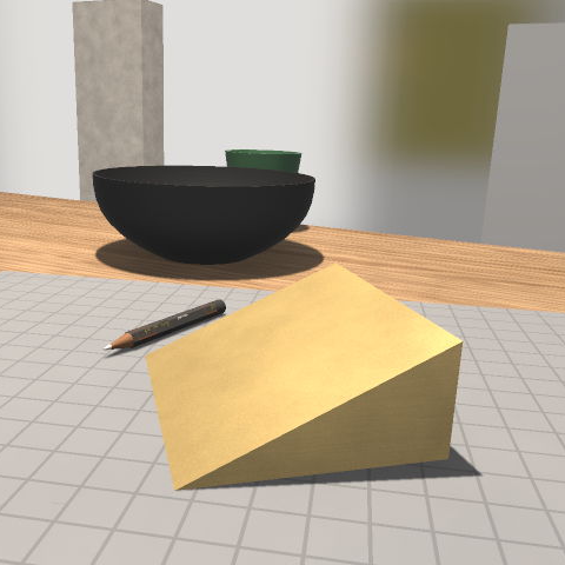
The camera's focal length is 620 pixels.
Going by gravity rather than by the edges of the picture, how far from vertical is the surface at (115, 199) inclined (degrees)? 9 deg
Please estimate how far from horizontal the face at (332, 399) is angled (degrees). 24 deg
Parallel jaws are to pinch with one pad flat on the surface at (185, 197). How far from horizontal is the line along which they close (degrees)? 4 deg
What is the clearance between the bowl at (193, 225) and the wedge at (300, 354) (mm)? 135 mm
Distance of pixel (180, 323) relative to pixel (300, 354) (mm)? 108 mm
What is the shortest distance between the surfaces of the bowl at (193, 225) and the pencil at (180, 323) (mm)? 83 mm
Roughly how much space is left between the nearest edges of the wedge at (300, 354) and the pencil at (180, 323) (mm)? 10 mm
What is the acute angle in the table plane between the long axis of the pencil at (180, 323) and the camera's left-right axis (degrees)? 58 deg
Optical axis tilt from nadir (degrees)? 75 deg
